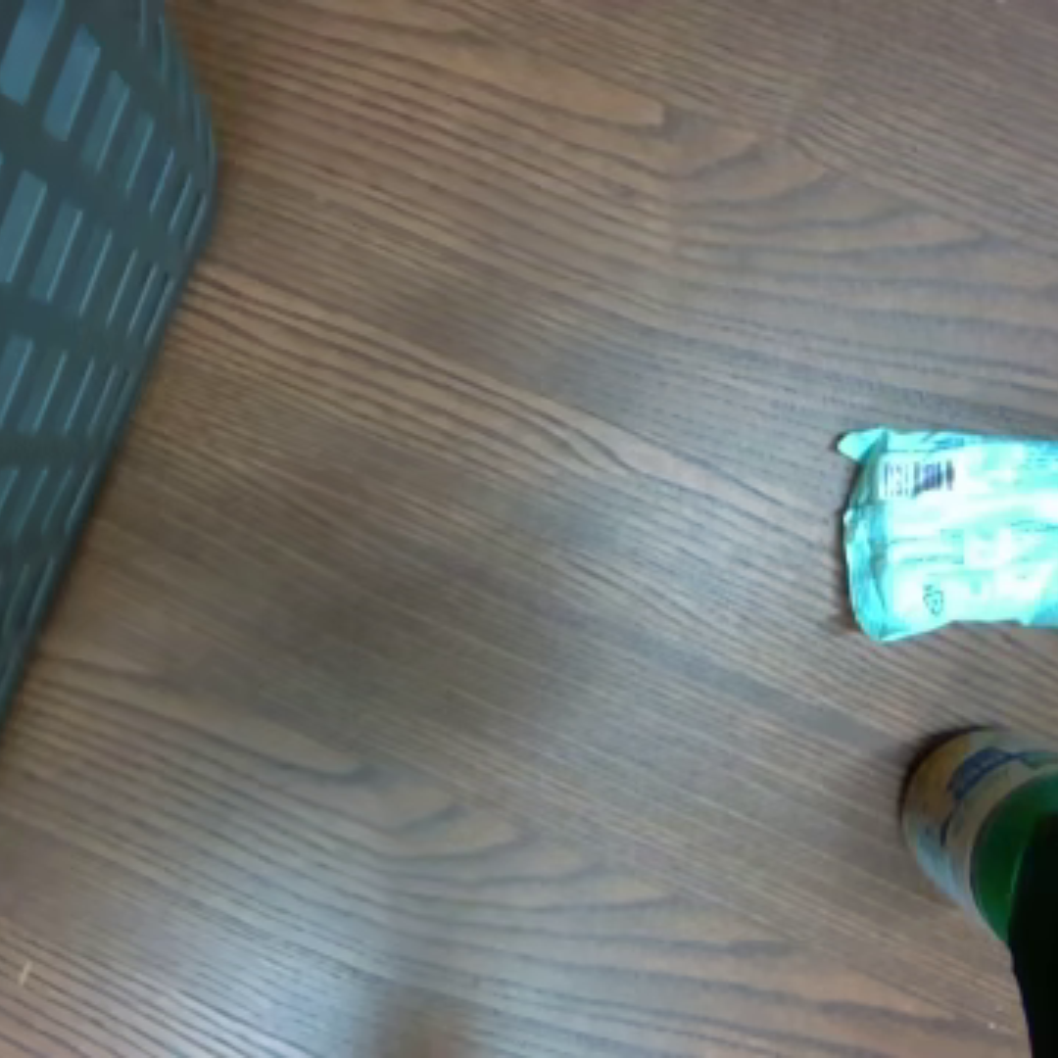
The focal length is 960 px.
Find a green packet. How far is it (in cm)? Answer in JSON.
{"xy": [1018, 530], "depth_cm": 33.8}
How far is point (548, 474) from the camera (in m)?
0.378
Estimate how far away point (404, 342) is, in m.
0.381
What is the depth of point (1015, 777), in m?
0.315
